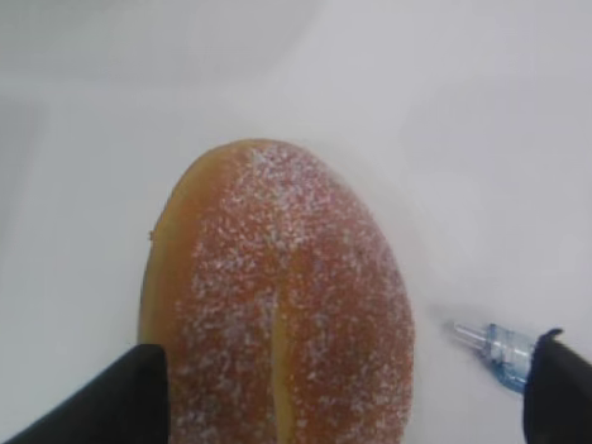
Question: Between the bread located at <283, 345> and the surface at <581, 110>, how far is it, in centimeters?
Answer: 12.3 centimeters

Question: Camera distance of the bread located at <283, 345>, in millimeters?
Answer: 127 millimeters

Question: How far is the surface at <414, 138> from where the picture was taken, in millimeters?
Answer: 193 millimeters

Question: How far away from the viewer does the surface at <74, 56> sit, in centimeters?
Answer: 21.3 centimeters

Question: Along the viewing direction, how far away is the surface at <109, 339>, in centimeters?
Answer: 19.7 centimeters

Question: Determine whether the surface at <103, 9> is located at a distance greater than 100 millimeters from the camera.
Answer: yes

